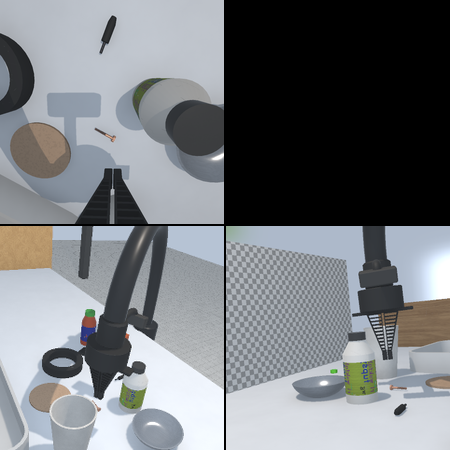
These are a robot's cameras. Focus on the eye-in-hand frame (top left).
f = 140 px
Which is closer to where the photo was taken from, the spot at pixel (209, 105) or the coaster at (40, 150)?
the spot at pixel (209, 105)
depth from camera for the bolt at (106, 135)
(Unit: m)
0.197 m
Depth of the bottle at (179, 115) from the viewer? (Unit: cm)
7.3 cm
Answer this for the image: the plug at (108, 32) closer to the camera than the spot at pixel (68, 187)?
yes
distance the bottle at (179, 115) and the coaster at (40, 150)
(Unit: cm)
21.0 cm
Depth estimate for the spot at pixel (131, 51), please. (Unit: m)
0.174 m
